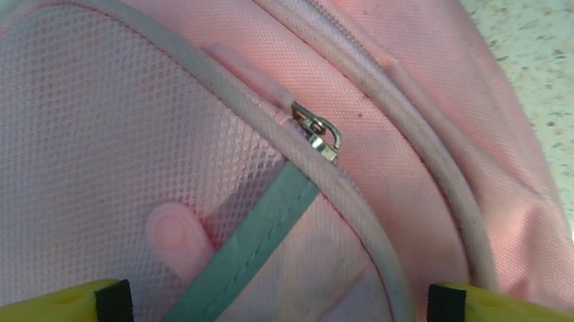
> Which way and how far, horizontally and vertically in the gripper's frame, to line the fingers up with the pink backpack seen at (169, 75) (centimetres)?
left 2.6 cm; up 5.2 cm
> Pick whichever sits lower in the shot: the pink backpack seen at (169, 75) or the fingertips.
the fingertips
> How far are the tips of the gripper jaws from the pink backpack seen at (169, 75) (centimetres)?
around 6.2 cm
